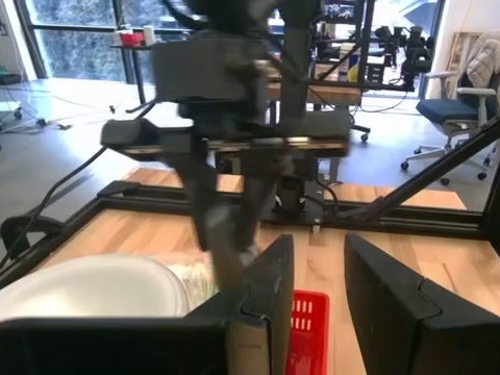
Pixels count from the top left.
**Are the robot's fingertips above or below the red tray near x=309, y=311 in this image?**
above

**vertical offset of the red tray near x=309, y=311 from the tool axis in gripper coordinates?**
down 21.6 cm

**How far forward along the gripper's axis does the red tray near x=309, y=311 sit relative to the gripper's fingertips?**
23.1 cm

